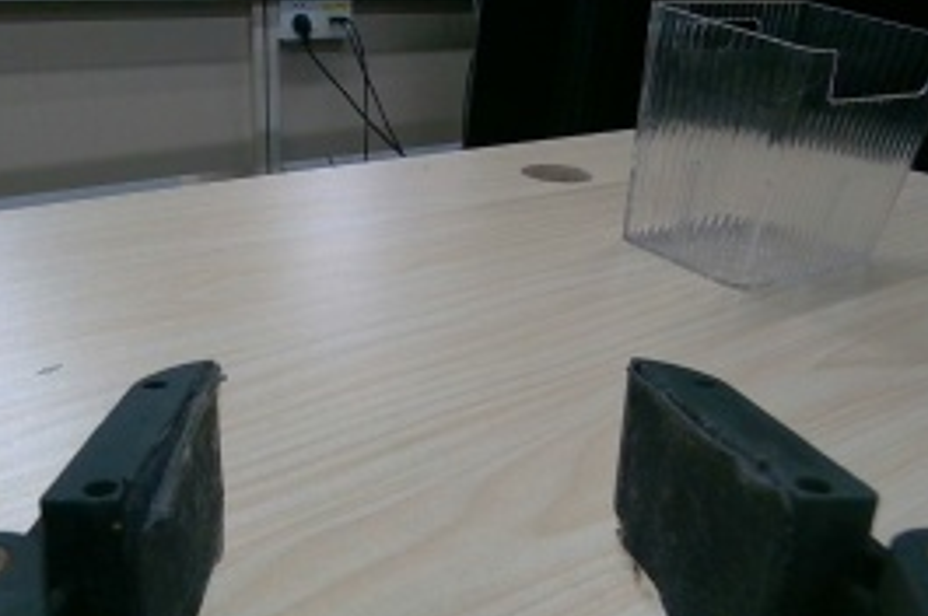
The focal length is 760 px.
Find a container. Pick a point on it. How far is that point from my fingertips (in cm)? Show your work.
Where the fingertips would meet: pixel (429, 411), depth ≈ 11.4 cm
Container: pixel (793, 89), depth ≈ 30.4 cm
Forward = object depth - fingertip depth = 30.4 - 11.4 = 19.0 cm
Right of the fingertips ≈ 16.3 cm
Down from the fingertips ≈ -11.7 cm
Distance = sqrt(forward^2 + right^2 + down^2) = sqrt(19.0^2 + 16.3^2 + (-11.7)^2) = 27.6 cm
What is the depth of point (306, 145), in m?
1.729
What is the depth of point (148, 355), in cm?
27.9
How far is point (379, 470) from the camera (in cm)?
22.3
